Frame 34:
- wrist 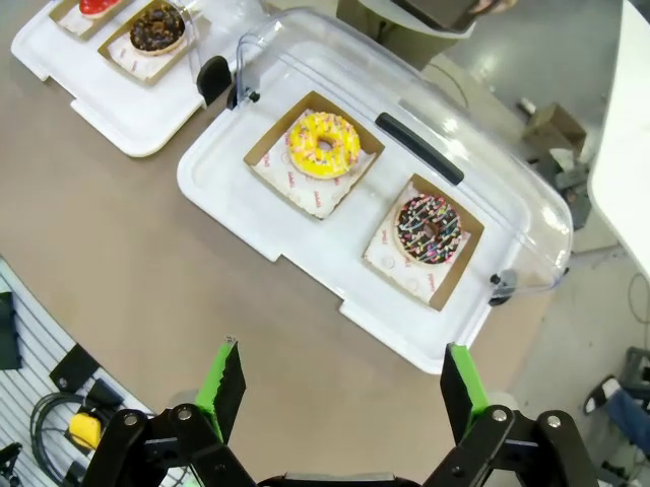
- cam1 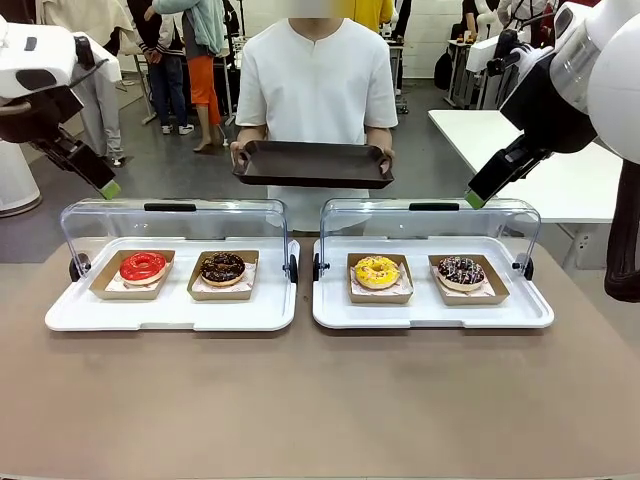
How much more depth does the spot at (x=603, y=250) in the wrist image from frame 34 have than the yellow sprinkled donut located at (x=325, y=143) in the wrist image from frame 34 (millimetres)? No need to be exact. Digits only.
310

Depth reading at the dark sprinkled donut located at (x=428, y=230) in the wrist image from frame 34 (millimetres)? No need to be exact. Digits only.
479

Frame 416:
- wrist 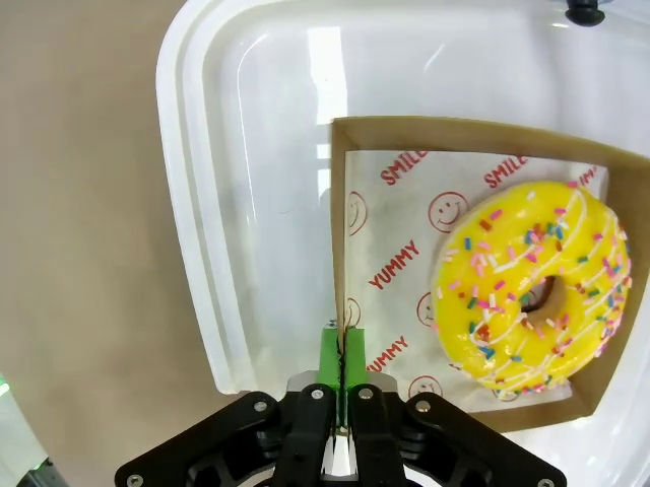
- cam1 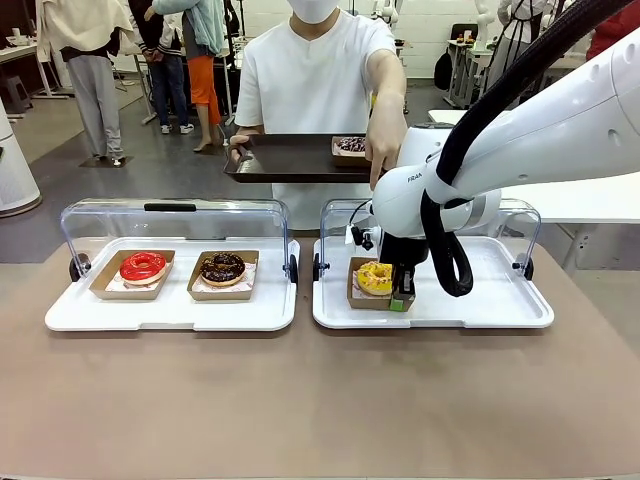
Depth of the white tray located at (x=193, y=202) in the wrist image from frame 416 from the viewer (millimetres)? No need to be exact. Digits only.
134

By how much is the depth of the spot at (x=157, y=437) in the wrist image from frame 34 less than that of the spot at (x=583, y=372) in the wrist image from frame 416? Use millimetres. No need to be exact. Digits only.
67

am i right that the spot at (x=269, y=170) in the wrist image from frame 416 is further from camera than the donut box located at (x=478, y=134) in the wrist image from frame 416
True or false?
True.

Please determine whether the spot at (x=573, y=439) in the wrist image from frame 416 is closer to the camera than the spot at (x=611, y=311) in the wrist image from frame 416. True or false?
False.

